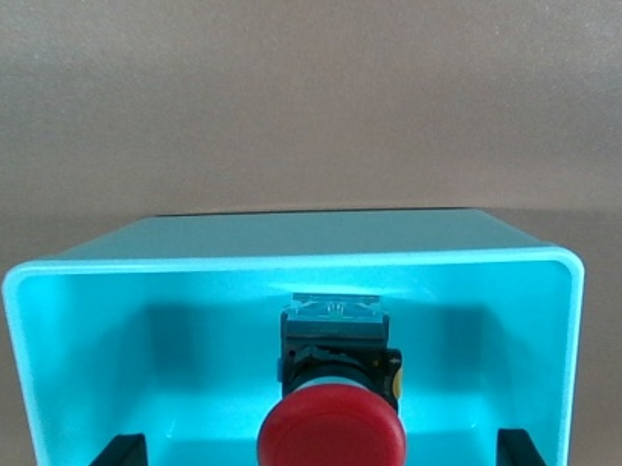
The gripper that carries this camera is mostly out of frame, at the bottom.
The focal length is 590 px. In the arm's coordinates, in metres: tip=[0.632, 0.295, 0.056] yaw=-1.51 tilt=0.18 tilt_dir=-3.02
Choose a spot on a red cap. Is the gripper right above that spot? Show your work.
Red cap: pixel (333, 440)
Going straight down, the gripper lands at: (325, 446)
Gap right in the picture ≈ 0.003 m
Gap up in the picture ≈ 0.012 m
Picture right, in the arm's axes = (cos(yaw), sin(yaw)) = (cos(-1.51), sin(-1.51)) = (0.061, -0.998)
Picture up, in the arm's axes = (-sin(yaw), cos(yaw)) = (0.998, 0.061)
Move = gap right * picture right + gap up * picture up = 0.003 * (0.061, -0.998) + 0.012 * (0.998, 0.061) = (0.012, -0.002) m
New position = tip + move = (0.632, 0.295) + (0.012, -0.002) = (0.644, 0.293) m
Distance to move = sqrt(0.012^2 + (-0.002)^2) = 0.012 m
Lined up (within 0.02 m)? 0.012 < 0.02, so yes
